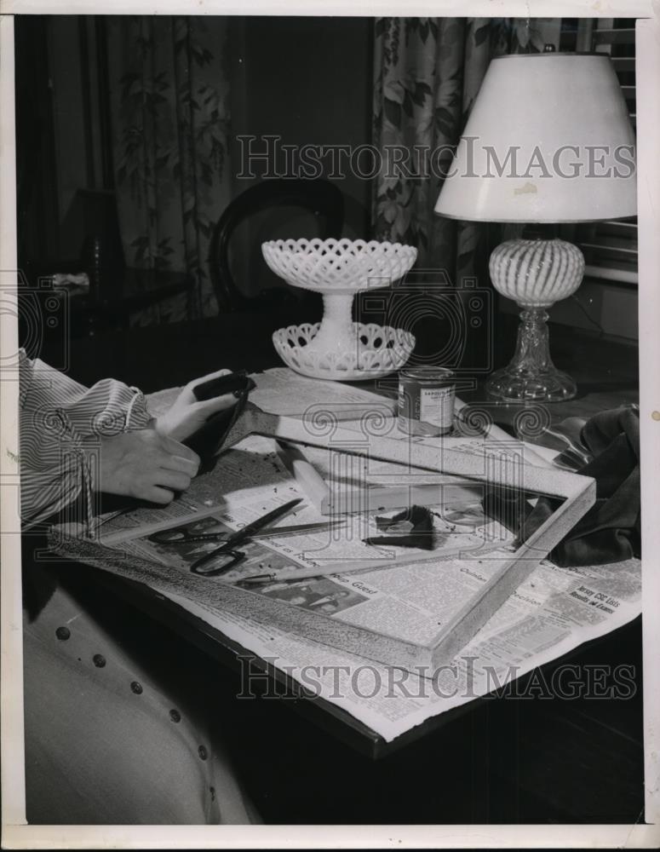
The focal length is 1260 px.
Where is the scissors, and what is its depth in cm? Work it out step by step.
Pixel: (232, 538)
Endpoints: (151, 540), (328, 523)
Size in the image = sqrt((328 - 151)^2 + (540 - 523)^2) = 178 px
Physical size ≈ 20.2 cm
Depth = focal length * physical size / size in the image = 1260 * 20.2 / 178 = 143.0 cm
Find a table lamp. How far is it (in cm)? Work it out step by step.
Pixel: (540, 181)
Endpoints: (519, 400), (555, 53)
Size in the image = sqrt((555 - 519)^2 + (400 - 53)^2) = 349 px
Physical size ≈ 52.5 cm
Depth = focal length * physical size / size in the image = 1260 * 52.5 / 349 = 189.5 cm
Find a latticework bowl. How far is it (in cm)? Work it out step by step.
Pixel: (338, 263)
Endpoints: (266, 261), (411, 265)
Size in the image = sqrt((411 - 266)^2 + (265 - 261)^2) = 145 px
Physical size ≈ 22.8 cm
Depth = focal length * physical size / size in the image = 1260 * 22.8 / 145 = 198.1 cm
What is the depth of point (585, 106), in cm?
185.7
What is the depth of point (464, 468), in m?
1.532
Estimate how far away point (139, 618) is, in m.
1.367
